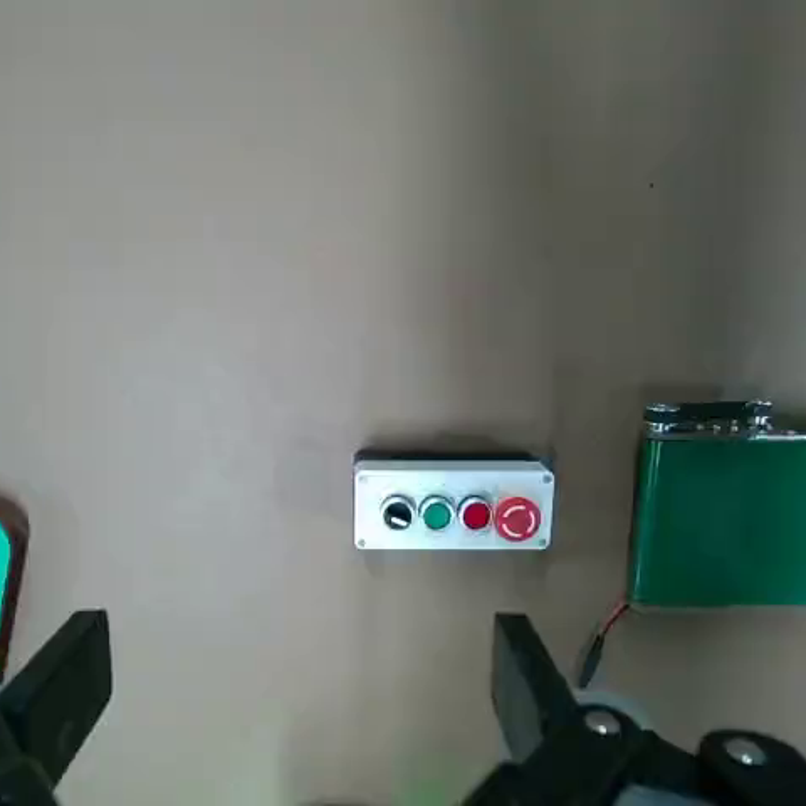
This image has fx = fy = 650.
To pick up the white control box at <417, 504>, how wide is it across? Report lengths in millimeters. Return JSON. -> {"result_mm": 76}
